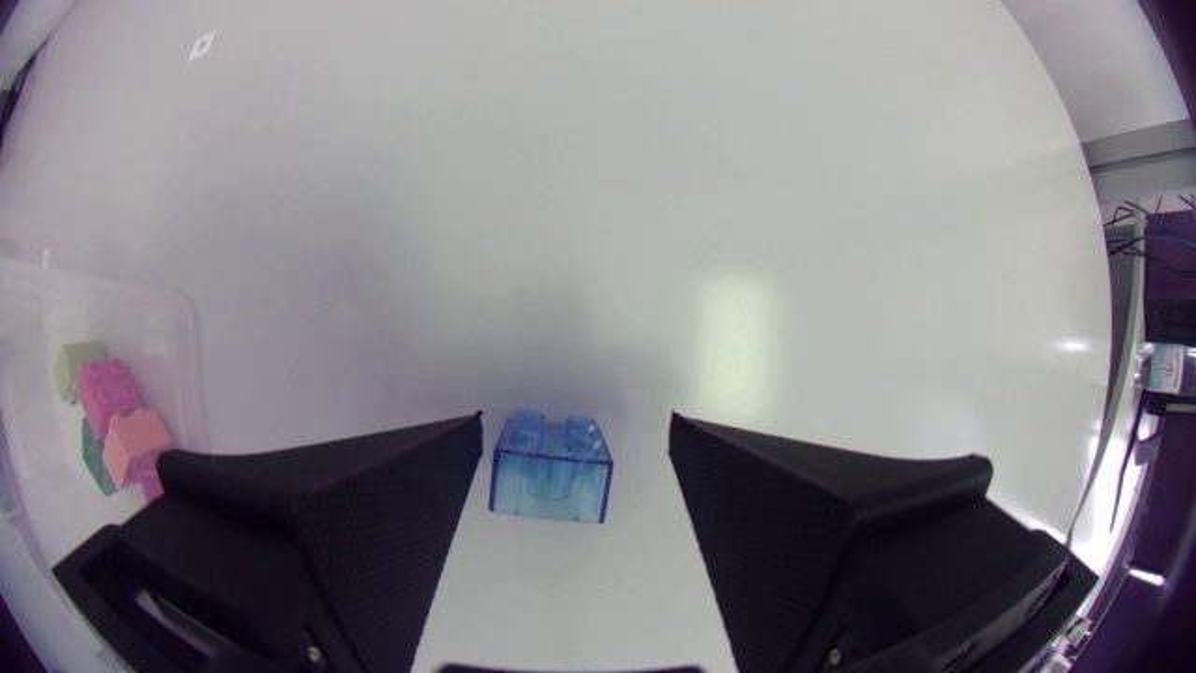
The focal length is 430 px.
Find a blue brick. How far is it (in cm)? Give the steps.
Pixel: (552, 466)
Edge pixels: (494, 460), (609, 473)
Size in pixels = √((609 − 494)² + (473 − 460)²) = 116 px
Physical size ≈ 2.9 cm
Depth = focal length × physical size ÷ size in pixels = 430 × 2.9 ÷ 116 = 10.8 cm
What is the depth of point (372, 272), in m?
0.130
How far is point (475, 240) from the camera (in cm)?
13.2
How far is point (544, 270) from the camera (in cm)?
13.4
